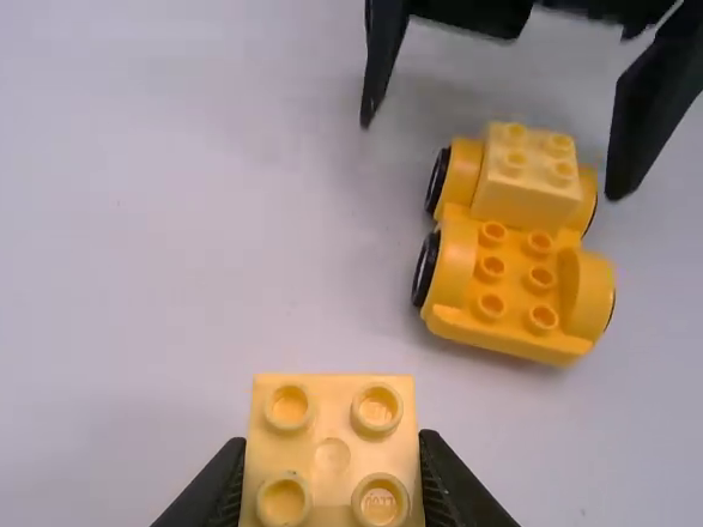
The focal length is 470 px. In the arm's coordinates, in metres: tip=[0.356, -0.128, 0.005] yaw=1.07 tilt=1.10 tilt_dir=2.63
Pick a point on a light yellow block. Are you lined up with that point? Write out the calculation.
Light yellow block: pixel (332, 484)
Spot straight below the gripper: (332, 461)
Offset right in the picture ≈ -0.001 m
Offset up in the picture ≈ -0.007 m
Picture right, in the arm's axes = (cos(yaw), sin(yaw)) = (cos(1.07), sin(1.07)) = (0.480, 0.877)
Picture up, in the arm's axes = (-sin(yaw), cos(yaw)) = (-0.877, 0.480)
Move = offset right × picture right + offset up × picture up = -0.001 × (0.480, 0.877) + (-0.007) × (-0.877, 0.480) = (0.006, -0.004) m
Target = tip + move = (0.356, -0.128) + (0.006, -0.004) = (0.362, -0.132) m
Distance to move = √(0.006² + (-0.004)²) = 0.007 m
Lined up (within 0.02 m)? 0.007 < 0.02, so yes
